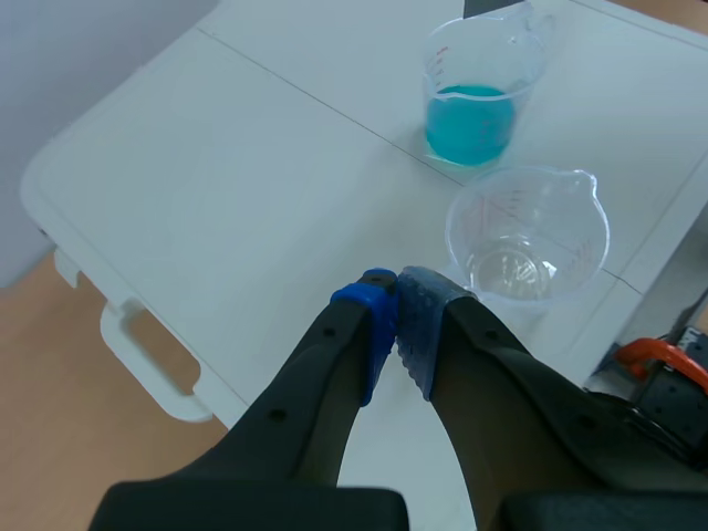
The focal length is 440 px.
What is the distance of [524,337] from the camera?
0.31m

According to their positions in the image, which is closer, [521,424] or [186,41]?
[521,424]

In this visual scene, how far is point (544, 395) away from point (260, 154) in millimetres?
381

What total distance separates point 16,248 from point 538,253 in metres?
0.70

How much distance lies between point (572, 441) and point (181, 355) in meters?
0.33

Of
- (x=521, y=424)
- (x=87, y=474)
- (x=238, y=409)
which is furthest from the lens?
(x=87, y=474)

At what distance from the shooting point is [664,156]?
353 millimetres

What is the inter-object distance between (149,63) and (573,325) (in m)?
0.50

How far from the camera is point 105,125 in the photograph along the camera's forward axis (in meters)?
0.45

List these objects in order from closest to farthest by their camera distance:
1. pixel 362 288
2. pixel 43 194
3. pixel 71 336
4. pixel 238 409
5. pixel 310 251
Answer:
pixel 362 288 → pixel 238 409 → pixel 310 251 → pixel 43 194 → pixel 71 336

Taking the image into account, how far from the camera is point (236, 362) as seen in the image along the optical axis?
1.074 ft

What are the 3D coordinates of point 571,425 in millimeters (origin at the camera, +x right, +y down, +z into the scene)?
(32, 23, 65)

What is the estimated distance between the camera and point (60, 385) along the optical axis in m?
0.58

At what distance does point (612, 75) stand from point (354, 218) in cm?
27.1

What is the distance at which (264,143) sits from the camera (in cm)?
41.2

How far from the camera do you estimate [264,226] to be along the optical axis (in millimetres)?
376

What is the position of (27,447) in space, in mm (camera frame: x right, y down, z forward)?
(-421, 221, 549)

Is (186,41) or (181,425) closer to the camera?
(186,41)

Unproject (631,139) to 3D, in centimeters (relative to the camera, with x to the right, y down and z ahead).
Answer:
(23.1, -11.4, 36.3)

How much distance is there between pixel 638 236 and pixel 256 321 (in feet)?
0.99

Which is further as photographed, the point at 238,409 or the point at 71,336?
the point at 71,336

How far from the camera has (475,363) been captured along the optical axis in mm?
88

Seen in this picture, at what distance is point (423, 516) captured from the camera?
0.27 m
